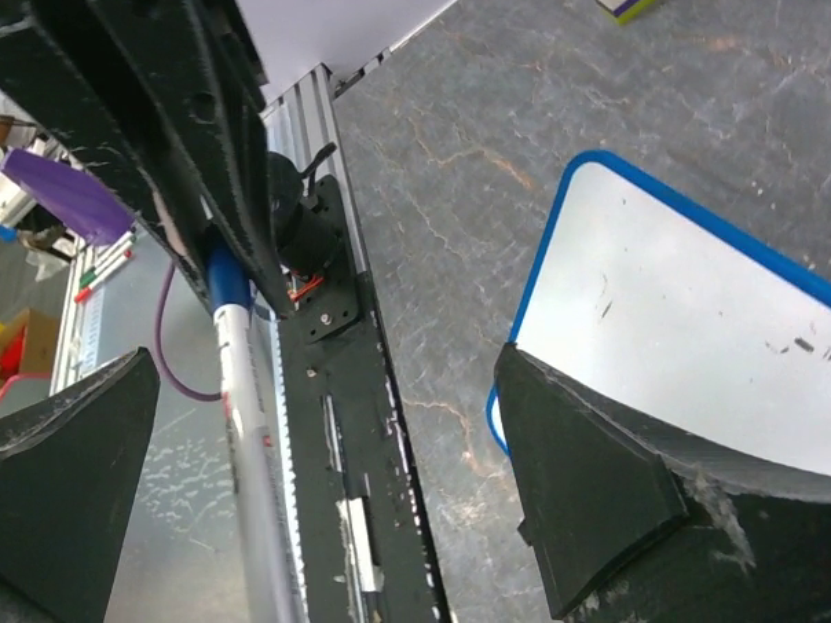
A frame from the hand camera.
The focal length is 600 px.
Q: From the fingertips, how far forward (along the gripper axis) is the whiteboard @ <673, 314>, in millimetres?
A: 71 mm
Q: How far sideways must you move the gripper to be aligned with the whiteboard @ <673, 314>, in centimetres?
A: 14.7 cm to the right
